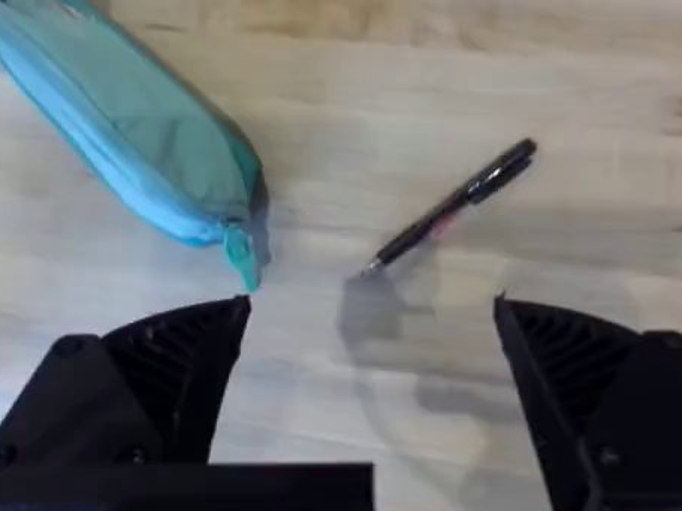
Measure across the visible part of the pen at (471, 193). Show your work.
Actual size: about 13.8 cm
Edge pixels: (370, 272), (535, 144)
Size in pixels = sqrt((535 - 370)^2 + (272 - 144)^2) = 209 px
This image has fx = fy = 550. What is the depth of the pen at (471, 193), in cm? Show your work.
Depth = focal length * actual size / size in pixels = 550 * 13.8 / 209 = 36.3 cm
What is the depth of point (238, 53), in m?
0.390
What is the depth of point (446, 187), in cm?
37.3
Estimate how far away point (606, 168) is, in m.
0.359
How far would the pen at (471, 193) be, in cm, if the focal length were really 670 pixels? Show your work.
Depth = focal length * actual size / size in pixels = 670 * 13.8 / 209 = 44.2 cm
